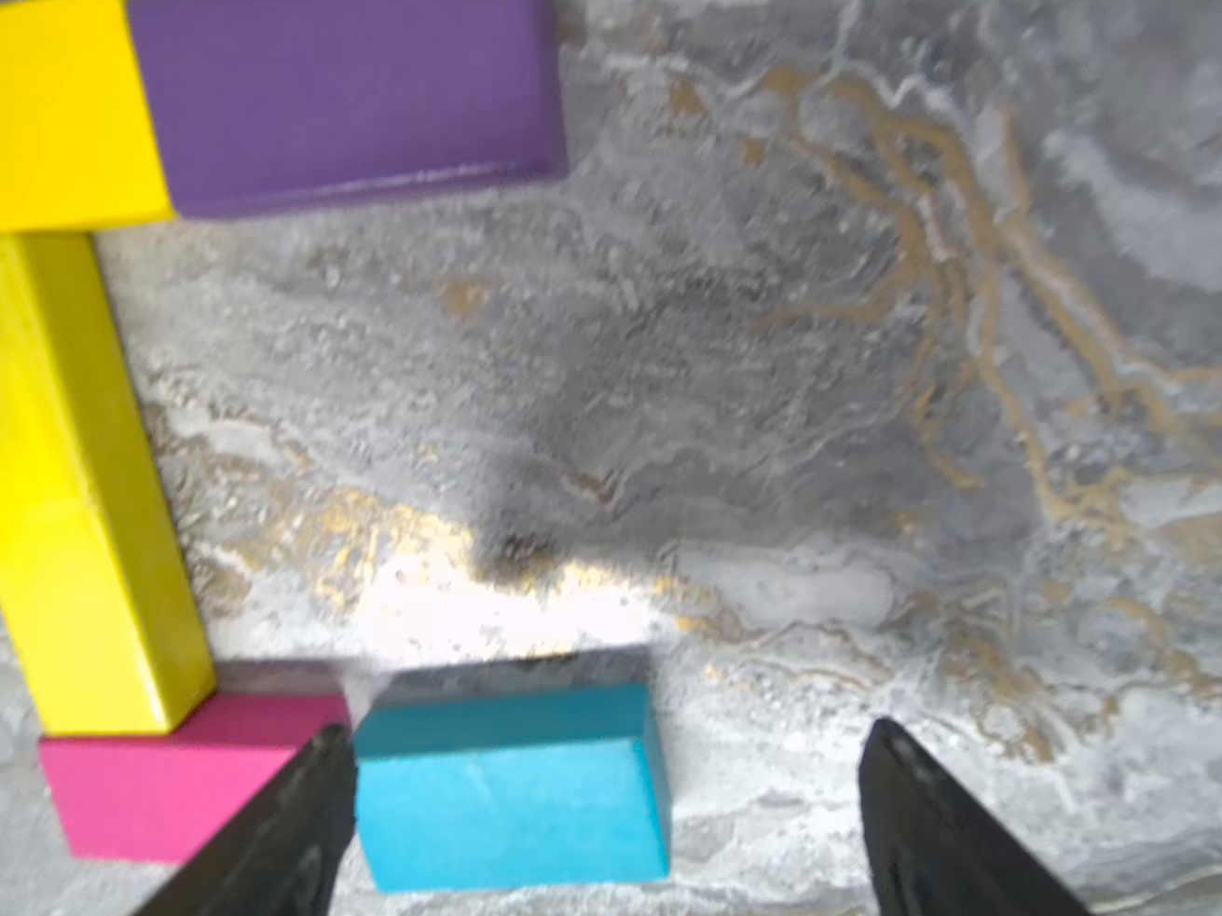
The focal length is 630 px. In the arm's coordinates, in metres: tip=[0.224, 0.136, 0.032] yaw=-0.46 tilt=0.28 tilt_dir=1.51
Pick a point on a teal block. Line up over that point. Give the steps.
Teal block: at (511, 796)
Where the gripper would land: (633, 650)
Gap right in the image ≈ -0.020 m
Gap up in the image ≈ -0.019 m
Image right, in the arm's axes = (cos(yaw), sin(yaw)) = (cos(-0.46), sin(-0.46)) = (0.896, -0.444)
Image up, in the arm's axes = (-sin(yaw), cos(yaw)) = (0.444, 0.896)
Move = gap right · image right + gap up · image up = -0.020 · (0.896, -0.444) + (-0.019) · (0.444, 0.896) = (-0.026, -0.008) m
Target = tip + move = (0.224, 0.136) + (-0.026, -0.008) = (0.198, 0.128) m
Distance to move = √((-0.026)² + (-0.008)²) = 0.027 m
Already lined up (within 0.02 m)? 0.027 ≥ 0.02, so no
